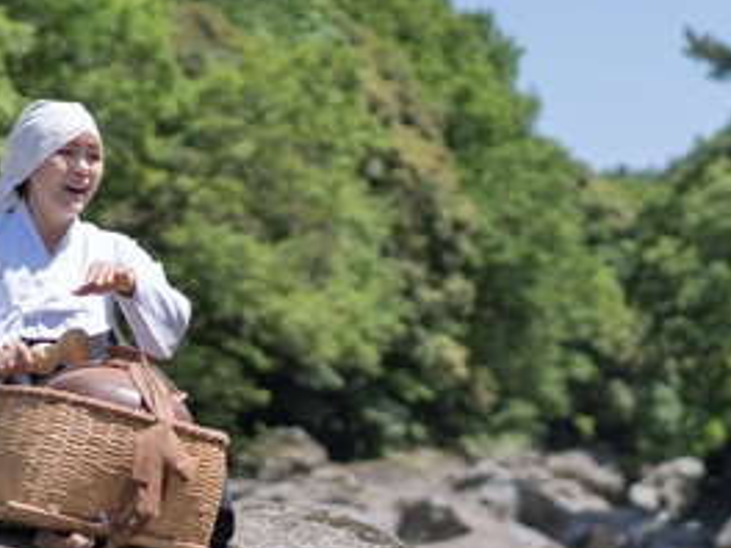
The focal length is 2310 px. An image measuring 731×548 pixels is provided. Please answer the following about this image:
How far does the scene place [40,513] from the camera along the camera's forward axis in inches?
238

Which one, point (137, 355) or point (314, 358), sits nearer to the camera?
point (137, 355)

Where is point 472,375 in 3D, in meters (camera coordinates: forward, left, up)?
(61.03, -2.81, -2.66)

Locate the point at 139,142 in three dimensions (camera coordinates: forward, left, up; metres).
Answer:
(32.77, 3.20, 1.86)

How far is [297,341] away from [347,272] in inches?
186

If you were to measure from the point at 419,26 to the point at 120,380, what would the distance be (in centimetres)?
7239

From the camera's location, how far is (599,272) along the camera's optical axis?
75.6 meters

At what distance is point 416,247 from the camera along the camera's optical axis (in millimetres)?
55284

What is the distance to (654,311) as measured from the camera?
70.2m

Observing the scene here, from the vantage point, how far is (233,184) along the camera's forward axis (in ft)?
118

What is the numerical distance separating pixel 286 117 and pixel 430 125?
2380 centimetres

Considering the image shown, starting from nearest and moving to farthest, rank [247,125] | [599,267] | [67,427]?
[67,427] < [247,125] < [599,267]

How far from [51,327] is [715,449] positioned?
48568 millimetres

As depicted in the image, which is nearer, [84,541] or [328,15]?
[84,541]

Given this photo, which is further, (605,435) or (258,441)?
(605,435)

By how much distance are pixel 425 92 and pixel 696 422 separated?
1242cm

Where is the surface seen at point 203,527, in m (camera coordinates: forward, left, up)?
(6.31, 0.44, -0.69)

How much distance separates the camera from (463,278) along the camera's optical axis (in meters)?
58.8

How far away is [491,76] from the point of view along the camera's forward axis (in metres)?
77.9

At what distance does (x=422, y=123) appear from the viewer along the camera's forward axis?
198ft

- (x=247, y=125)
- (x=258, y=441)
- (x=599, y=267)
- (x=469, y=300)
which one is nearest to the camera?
(x=247, y=125)

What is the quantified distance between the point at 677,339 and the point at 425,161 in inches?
313

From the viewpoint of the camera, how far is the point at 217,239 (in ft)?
113
